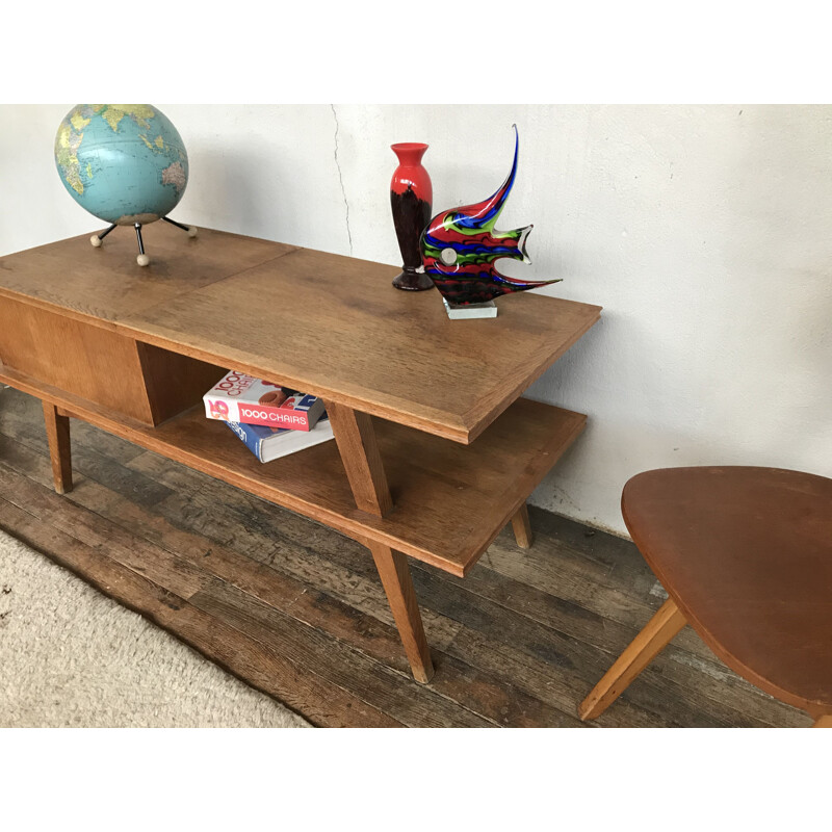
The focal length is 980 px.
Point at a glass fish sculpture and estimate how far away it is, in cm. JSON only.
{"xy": [475, 250], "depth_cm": 146.9}
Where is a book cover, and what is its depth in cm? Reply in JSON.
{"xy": [261, 404], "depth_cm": 160.4}
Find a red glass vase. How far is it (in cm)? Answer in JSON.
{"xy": [411, 212], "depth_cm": 156.2}
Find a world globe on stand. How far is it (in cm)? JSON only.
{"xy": [122, 164], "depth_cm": 164.9}
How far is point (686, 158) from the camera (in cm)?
148.0
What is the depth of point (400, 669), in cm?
159.5
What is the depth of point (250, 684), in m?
1.573
